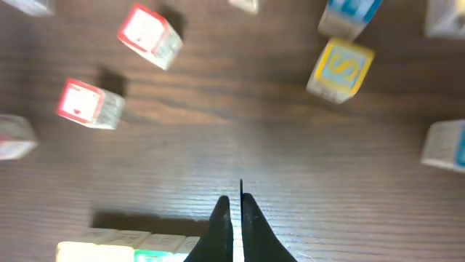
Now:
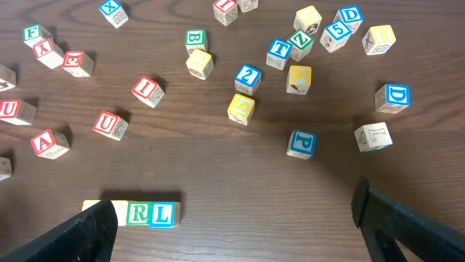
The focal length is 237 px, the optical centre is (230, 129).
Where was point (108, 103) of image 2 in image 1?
[87, 61]
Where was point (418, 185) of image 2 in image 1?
out of view
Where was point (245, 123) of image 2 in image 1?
[339, 100]
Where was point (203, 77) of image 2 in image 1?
[254, 8]
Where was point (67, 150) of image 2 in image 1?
[33, 145]
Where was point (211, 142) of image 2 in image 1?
[272, 133]
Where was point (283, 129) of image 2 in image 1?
[413, 112]
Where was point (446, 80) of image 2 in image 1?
out of view
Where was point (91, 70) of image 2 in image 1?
[52, 0]
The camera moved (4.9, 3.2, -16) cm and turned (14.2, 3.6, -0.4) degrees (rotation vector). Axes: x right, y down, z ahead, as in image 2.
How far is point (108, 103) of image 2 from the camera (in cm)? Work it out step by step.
Match in image 1: (87, 61)
Lens distortion: small
Corrected for the turn = (87, 61) rotated by (-14.2, -3.6, 0.4) degrees = (72, 119)
Parallax in x = 72 - 108 = -36 px
Pixels from centre = 72 - 230 = -158 px
Depth = (focal length * move right - pixels from centre * move ahead) / parallax = (237 * 4.9 - (-158) * (-16)) / (-36) = (1161.3 - 2528) / (-36) = -1366.7 / (-36) = 38.0 cm
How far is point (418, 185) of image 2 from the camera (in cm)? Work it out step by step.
Match in image 1: out of view, so can't triangulate
Depth by eye: about 30.7 cm
